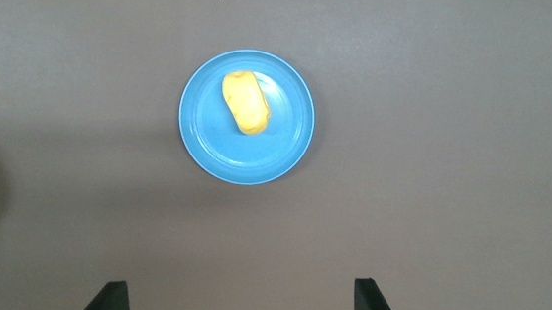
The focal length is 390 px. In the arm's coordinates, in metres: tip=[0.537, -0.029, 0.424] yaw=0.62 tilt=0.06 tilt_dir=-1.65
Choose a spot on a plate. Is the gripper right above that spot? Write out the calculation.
Plate: at (284, 146)
Where the gripper would land: (267, 142)
Offset right in the picture ≈ 0.026 m
Offset up in the picture ≈ -0.006 m
Picture right, in the arm's axes = (cos(yaw), sin(yaw)) = (cos(0.62), sin(0.62)) = (0.814, 0.581)
Picture up, in the arm's axes = (-sin(yaw), cos(yaw)) = (-0.581, 0.814)
Move = offset right · picture right + offset up · picture up = 0.026 · (0.814, 0.581) + (-0.006) · (-0.581, 0.814) = (0.025, 0.010) m
New position = tip + move = (0.537, -0.029) + (0.025, 0.010) = (0.562, -0.019) m
Length of the move = √(0.025² + 0.010²) = 0.027 m
Lined up (within 0.02 m)? 0.027 ≥ 0.02, so no
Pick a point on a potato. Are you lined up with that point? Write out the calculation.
Potato: at (245, 101)
Where the gripper would land: (267, 142)
Offset right in the picture ≈ -0.028 m
Offset up in the picture ≈ 0.063 m
Picture right, in the arm's axes = (cos(yaw), sin(yaw)) = (cos(0.62), sin(0.62)) = (0.814, 0.581)
Picture up, in the arm's axes = (-sin(yaw), cos(yaw)) = (-0.581, 0.814)
Move = offset right · picture right + offset up · picture up = -0.028 · (0.814, 0.581) + 0.063 · (-0.581, 0.814) = (-0.059, 0.035) m
New position = tip + move = (0.537, -0.029) + (-0.059, 0.035) = (0.478, 0.006) m
Length of the move = √((-0.059)² + 0.035²) = 0.069 m
Lined up (within 0.02 m)? 0.069 ≥ 0.02, so no
